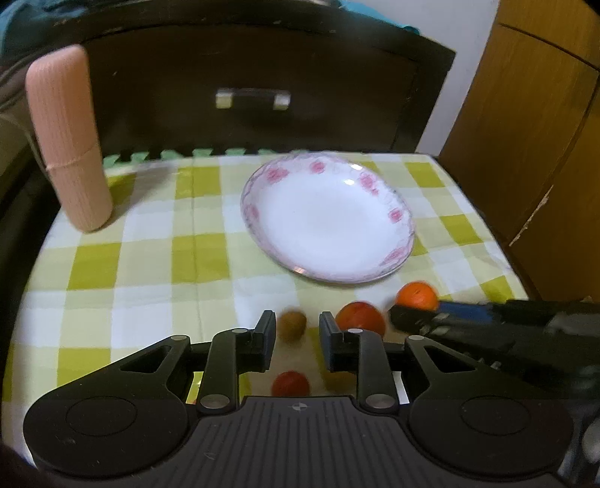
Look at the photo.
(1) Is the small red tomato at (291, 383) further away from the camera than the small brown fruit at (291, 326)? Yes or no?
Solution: no
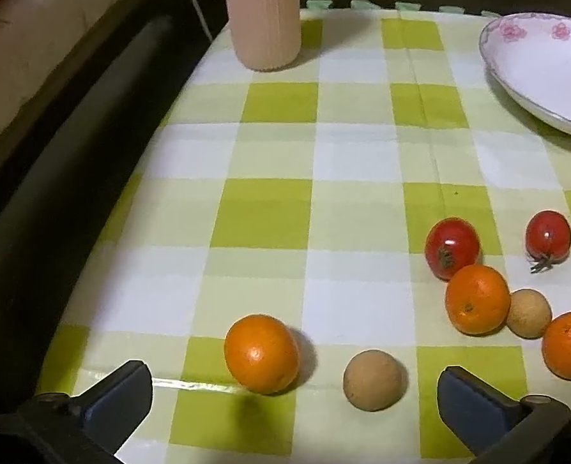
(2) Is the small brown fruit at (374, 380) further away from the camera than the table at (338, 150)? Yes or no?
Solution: no
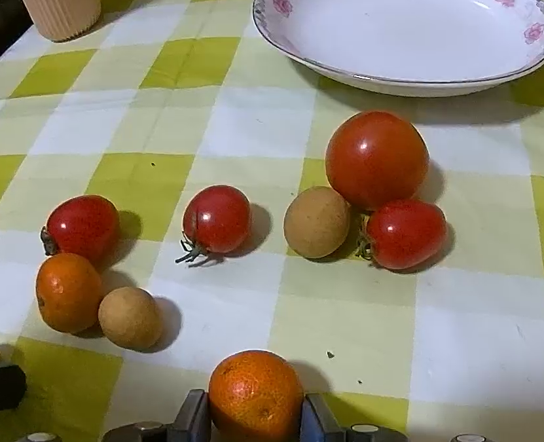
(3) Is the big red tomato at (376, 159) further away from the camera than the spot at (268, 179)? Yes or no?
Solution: no
